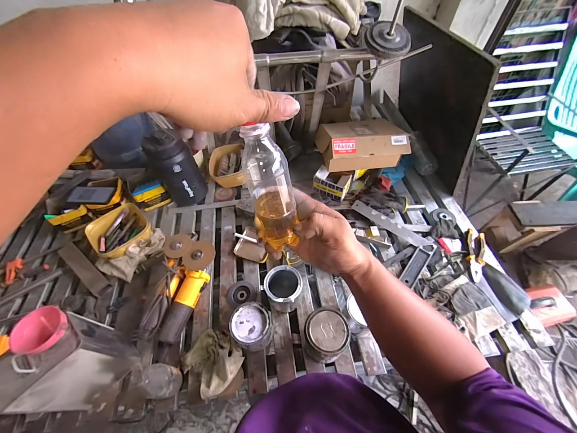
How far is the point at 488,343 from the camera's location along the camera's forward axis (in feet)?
2.165

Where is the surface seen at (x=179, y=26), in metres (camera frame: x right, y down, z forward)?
(-0.060, -0.106, 0.139)

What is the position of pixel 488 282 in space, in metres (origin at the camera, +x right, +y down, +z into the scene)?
(0.592, 0.197, 0.745)

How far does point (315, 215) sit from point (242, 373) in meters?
0.560

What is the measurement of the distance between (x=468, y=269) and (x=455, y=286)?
95 millimetres

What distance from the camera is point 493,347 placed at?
655mm

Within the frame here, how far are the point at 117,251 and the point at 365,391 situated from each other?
0.785 metres

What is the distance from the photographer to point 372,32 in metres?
0.552

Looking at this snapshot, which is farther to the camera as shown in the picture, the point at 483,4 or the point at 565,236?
the point at 565,236

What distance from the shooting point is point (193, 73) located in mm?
143

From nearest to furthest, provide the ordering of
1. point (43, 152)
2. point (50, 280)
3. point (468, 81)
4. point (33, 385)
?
point (43, 152)
point (33, 385)
point (468, 81)
point (50, 280)

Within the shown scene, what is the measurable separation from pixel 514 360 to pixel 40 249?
1883 mm

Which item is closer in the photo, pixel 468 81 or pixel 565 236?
pixel 468 81

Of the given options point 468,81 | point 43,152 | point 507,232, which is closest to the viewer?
point 43,152

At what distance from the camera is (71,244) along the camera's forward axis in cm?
89.3

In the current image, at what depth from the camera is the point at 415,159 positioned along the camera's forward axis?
3.357 feet

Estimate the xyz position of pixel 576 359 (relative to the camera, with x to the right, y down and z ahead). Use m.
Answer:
(1.221, 0.607, 1.066)

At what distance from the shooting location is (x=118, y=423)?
1.264 m

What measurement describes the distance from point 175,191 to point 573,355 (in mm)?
1772

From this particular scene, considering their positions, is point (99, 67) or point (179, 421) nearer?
point (99, 67)

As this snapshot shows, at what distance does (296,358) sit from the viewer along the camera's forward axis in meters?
0.680

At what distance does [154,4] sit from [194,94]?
0.047 metres

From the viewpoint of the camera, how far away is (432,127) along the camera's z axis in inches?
39.45
